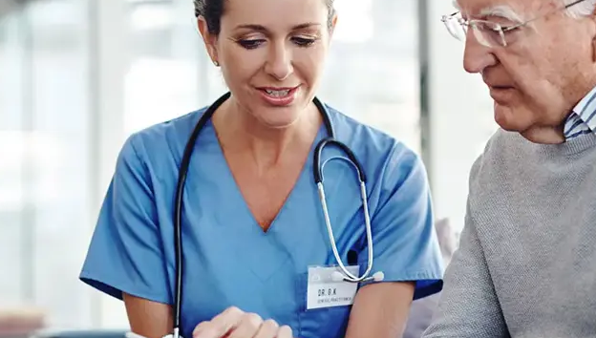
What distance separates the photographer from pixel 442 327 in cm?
136

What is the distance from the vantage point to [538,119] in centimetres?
121

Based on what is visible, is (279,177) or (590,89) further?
(279,177)

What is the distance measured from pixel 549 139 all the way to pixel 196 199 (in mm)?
661

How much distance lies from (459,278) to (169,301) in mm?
518

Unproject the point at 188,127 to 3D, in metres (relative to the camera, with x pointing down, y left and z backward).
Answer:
(-0.07, 0.19, -1.74)

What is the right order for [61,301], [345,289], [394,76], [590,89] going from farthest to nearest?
1. [61,301]
2. [394,76]
3. [345,289]
4. [590,89]

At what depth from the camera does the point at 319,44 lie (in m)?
1.59

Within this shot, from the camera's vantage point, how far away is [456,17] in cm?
125

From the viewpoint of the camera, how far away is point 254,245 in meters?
1.64

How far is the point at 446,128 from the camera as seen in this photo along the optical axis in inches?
126

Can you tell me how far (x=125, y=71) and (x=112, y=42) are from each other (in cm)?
13

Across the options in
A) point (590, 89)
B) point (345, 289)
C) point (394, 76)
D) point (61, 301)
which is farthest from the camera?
point (61, 301)

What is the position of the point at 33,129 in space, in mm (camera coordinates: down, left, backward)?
(-170, 1132, -4329)

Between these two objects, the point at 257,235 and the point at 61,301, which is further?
the point at 61,301

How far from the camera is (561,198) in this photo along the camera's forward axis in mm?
1221

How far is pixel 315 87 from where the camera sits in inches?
63.9

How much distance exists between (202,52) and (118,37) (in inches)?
14.0

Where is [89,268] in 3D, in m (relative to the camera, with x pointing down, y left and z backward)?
(0.17, 0.35, -1.69)

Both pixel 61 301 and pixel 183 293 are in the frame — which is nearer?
pixel 183 293

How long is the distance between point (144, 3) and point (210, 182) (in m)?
2.42

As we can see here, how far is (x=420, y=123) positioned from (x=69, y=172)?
1637mm

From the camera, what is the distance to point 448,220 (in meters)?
2.10
